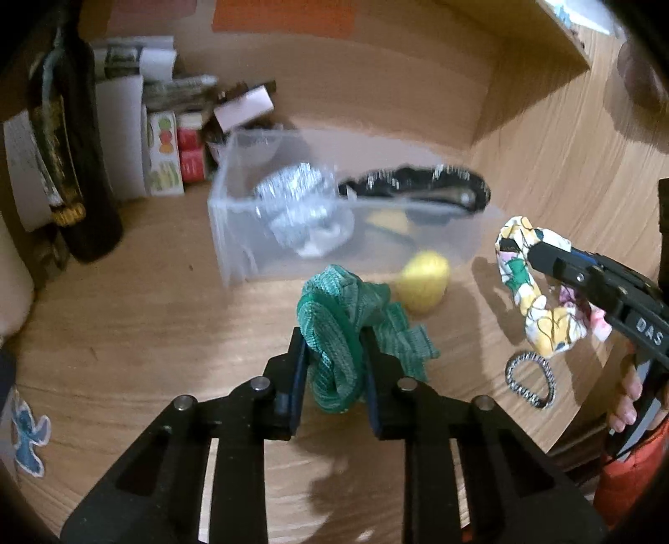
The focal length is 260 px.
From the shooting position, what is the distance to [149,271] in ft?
0.605

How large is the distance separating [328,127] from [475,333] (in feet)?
1.194

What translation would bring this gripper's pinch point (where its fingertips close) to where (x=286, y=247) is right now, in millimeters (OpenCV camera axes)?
(-34, -52, 49)

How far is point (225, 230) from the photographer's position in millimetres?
149

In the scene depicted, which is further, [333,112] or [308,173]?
[333,112]

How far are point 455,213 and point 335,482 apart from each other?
0.212 meters

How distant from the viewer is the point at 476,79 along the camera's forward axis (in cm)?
34.4

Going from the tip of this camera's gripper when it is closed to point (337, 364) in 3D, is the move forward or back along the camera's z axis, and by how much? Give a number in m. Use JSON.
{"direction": "back", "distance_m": 0.025}

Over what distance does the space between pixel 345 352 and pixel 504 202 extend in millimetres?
490

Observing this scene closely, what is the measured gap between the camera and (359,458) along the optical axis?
0.399 feet

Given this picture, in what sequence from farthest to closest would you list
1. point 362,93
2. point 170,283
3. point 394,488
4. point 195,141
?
1. point 362,93
2. point 195,141
3. point 170,283
4. point 394,488

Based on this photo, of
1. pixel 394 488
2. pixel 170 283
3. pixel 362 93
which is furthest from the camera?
pixel 362 93

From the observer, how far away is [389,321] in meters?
0.141

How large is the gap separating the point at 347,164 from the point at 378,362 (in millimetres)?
274

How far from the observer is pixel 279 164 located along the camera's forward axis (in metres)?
0.278

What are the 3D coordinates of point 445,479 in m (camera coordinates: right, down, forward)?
(0.025, 0.047, 0.040)

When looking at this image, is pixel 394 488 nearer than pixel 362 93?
Yes

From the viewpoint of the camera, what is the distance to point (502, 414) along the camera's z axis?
0.188ft

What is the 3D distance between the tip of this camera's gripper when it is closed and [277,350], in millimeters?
54

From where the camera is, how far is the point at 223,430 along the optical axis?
55 millimetres

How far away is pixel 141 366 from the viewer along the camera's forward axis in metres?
0.131

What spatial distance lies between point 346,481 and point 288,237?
0.523ft

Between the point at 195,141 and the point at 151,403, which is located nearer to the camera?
the point at 151,403

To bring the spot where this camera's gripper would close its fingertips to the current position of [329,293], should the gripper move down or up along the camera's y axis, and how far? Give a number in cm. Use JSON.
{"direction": "up", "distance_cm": 2.5}

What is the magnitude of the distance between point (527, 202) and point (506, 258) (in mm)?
316

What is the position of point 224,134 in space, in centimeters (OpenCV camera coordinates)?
(-13.7, -17.3, 26.8)

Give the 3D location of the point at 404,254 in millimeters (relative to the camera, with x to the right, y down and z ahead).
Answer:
(62, -16, 222)
